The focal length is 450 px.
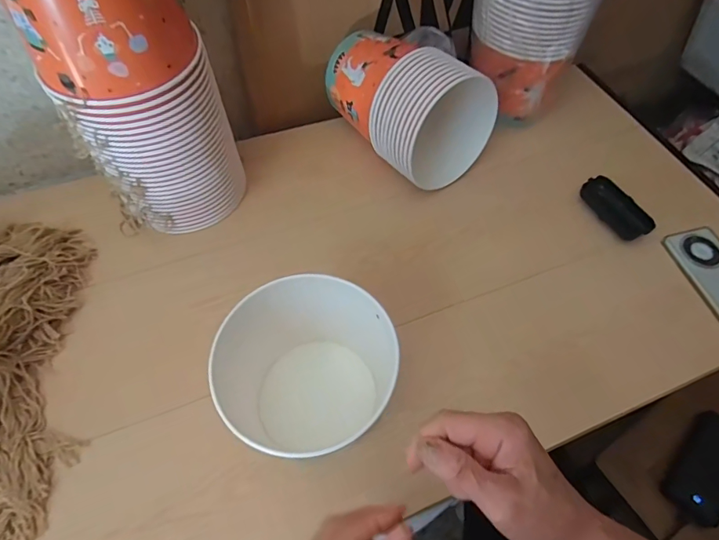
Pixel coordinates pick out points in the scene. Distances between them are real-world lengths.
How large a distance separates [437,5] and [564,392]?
0.62 meters

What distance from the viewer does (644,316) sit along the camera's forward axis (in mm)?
564

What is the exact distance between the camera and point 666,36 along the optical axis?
1022 mm

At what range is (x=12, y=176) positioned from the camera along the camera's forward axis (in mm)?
691

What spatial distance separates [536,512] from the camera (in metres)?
0.27

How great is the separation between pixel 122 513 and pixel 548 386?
47.8cm

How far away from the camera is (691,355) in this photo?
53.8cm

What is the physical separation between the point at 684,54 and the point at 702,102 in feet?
0.40

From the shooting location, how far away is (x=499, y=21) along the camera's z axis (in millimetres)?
602

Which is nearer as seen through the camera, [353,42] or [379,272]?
[379,272]

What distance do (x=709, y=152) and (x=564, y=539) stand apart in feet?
3.30

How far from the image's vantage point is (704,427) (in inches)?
25.82

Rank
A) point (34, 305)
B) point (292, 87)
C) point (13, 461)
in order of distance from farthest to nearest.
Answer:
point (292, 87) → point (34, 305) → point (13, 461)

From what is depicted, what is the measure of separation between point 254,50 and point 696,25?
3.286 feet

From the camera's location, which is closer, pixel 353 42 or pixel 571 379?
pixel 571 379

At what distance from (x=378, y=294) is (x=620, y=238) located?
0.36m

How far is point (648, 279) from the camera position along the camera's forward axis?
589mm

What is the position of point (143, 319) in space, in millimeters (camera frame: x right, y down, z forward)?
(-269, 62, 574)

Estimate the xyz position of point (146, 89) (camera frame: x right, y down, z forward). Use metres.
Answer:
(-0.214, -0.182, 0.463)

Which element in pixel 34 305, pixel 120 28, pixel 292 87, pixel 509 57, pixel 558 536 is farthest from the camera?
pixel 292 87

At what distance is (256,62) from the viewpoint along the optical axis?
0.67 m

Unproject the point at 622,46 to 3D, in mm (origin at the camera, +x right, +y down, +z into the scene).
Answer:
(669, -565, 1091)
